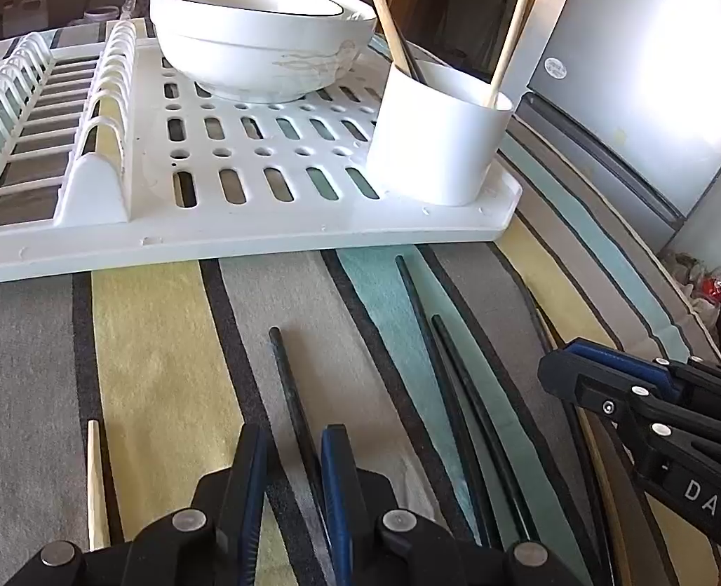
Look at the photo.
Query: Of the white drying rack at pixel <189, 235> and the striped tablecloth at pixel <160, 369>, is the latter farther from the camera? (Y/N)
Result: N
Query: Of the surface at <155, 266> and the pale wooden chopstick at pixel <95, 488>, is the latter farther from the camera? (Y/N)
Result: N
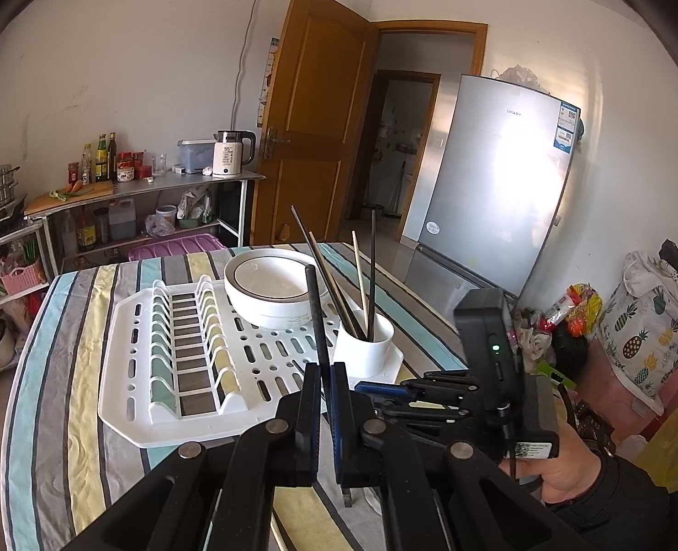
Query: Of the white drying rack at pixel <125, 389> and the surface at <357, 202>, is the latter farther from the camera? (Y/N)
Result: Y
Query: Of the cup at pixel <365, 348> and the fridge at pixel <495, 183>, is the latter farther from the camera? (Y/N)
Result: Y
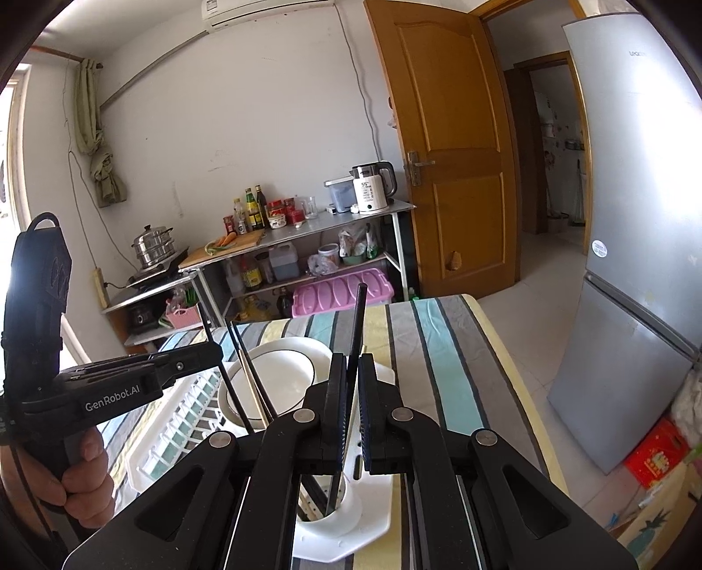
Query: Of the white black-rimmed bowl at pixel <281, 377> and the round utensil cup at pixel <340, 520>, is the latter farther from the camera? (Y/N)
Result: N
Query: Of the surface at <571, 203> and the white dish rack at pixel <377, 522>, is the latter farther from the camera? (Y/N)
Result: N
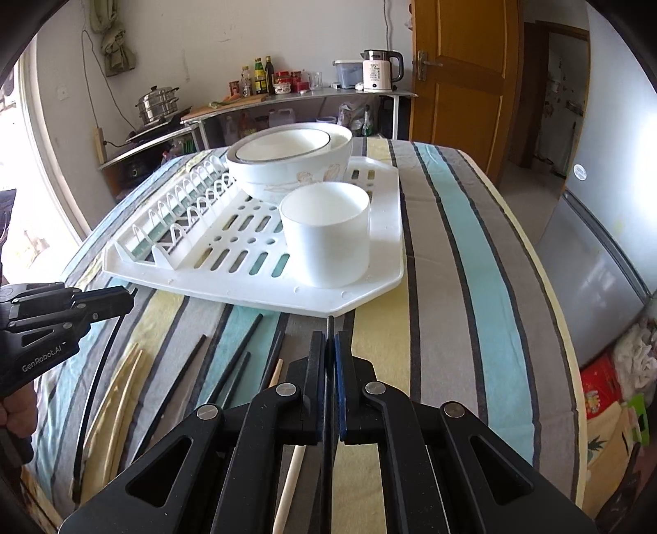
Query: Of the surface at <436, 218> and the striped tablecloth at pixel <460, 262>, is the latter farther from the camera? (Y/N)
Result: N
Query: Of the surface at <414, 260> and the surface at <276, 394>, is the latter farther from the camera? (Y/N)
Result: N
